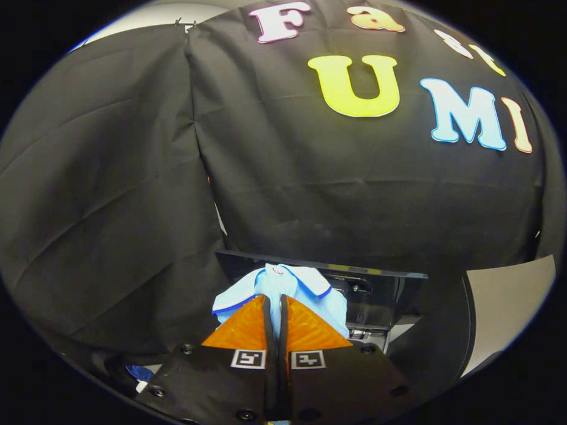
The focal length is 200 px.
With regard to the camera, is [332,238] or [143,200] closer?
[143,200]

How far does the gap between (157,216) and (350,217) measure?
0.73 metres

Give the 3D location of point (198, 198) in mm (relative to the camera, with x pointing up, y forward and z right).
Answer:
(63, 703, -327)

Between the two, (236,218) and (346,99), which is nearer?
(346,99)

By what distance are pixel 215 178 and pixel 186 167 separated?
130 mm

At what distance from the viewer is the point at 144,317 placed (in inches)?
20.17

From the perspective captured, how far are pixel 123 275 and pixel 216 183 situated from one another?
1.807 ft

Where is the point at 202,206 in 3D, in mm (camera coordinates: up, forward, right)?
(26, 721, -315)

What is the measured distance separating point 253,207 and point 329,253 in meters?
0.40

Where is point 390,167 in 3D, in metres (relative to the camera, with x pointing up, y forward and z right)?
(0.191, 0.626, 0.394)

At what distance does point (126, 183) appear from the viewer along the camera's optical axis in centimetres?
46.8

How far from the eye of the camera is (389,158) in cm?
61.3

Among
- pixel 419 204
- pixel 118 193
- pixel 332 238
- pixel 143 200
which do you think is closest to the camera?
pixel 118 193

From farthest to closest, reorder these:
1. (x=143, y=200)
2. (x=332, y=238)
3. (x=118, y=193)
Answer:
(x=332, y=238)
(x=143, y=200)
(x=118, y=193)

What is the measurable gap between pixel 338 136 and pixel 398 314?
0.64 metres

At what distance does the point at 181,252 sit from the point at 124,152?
476 mm

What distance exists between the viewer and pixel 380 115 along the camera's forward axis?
1.801ft

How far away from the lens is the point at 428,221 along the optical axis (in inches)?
25.32

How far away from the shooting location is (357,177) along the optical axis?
2.234 feet

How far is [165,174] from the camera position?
0.58 meters

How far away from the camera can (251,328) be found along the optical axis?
89 mm

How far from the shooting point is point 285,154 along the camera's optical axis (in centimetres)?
68.9

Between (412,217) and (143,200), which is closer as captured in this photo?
(143,200)
